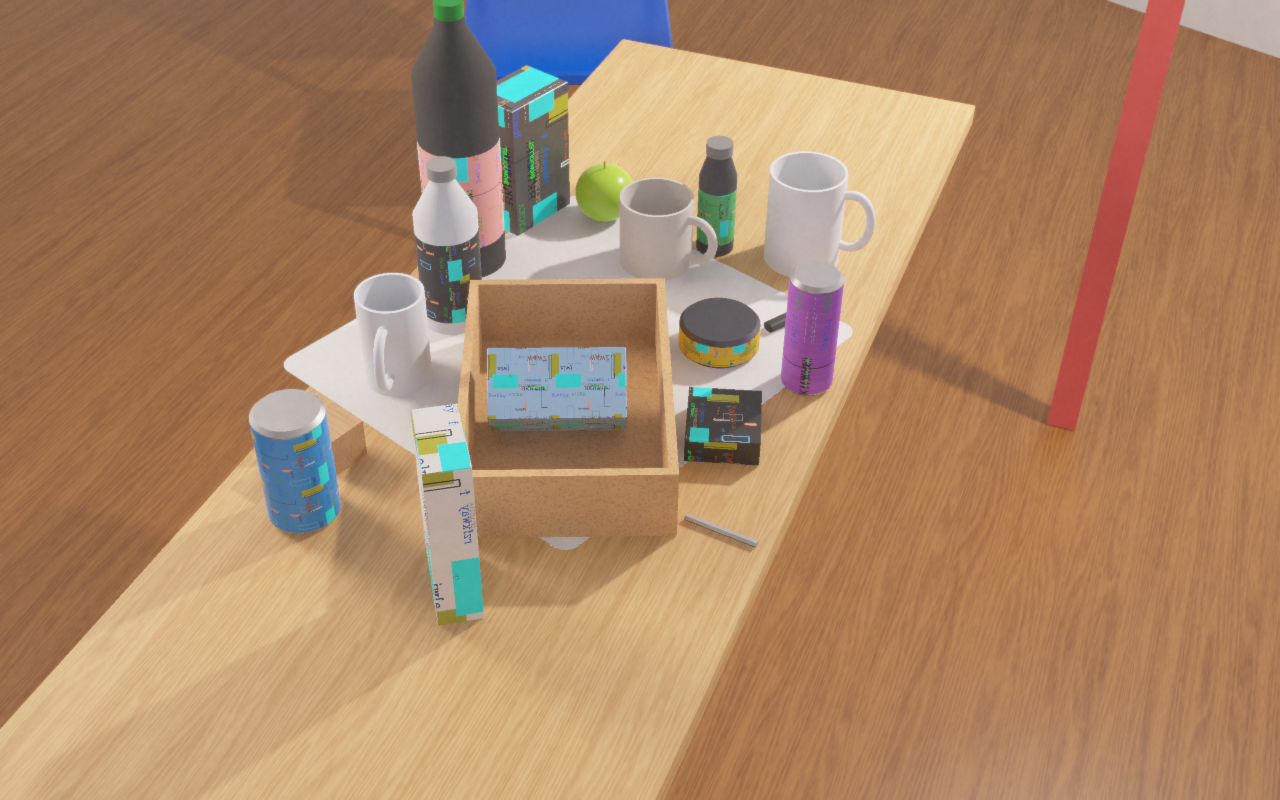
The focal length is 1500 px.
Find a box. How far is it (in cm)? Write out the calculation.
Pixel: (533, 147)
Opposite edges: (531, 68), (535, 224)
Span in the image = √((535 - 531)² + (224 - 68)²) = 156 px
True span ≈ 17.8 cm
Distance from the camera = focal length · true span / span in the image = 1500 · 17.8 / 156 = 171.2 cm
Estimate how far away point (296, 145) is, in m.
3.69
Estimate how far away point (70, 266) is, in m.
3.28
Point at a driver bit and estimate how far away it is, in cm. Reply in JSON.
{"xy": [721, 530], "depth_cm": 136.6}
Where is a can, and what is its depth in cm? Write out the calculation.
Pixel: (811, 327)
Opposite edges: (804, 395), (818, 261)
Span in the image = √((818 - 804)² + (395 - 261)²) = 135 px
True span ≈ 14.0 cm
Distance from the camera = focal length · true span / span in the image = 1500 · 14.0 / 135 = 155.6 cm
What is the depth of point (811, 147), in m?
1.91
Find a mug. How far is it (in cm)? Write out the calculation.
Pixel: (393, 334)
Opposite edges: (386, 273), (402, 395)
Span in the image = √((402 - 386)² + (395 - 273)²) = 123 px
True span ≈ 12.3 cm
Distance from the camera = focal length · true span / span in the image = 1500 · 12.3 / 123 = 150.0 cm
